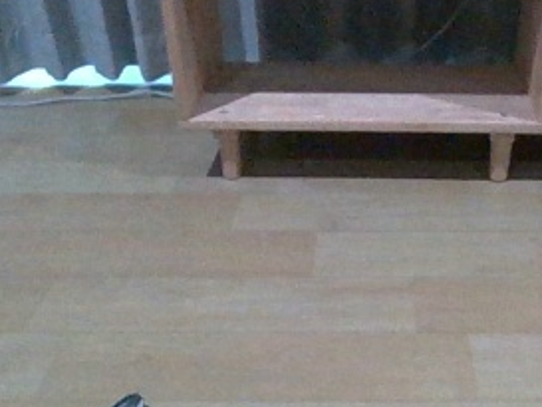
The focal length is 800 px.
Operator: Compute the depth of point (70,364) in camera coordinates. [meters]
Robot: 0.951 meters
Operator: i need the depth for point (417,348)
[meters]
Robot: 0.923 meters
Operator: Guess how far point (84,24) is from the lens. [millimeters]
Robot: 1616 millimeters
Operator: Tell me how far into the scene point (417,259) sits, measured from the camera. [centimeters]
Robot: 109.5 centimeters
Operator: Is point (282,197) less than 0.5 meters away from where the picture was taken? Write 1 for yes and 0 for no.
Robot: 0
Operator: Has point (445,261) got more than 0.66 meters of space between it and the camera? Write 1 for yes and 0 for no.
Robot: 1
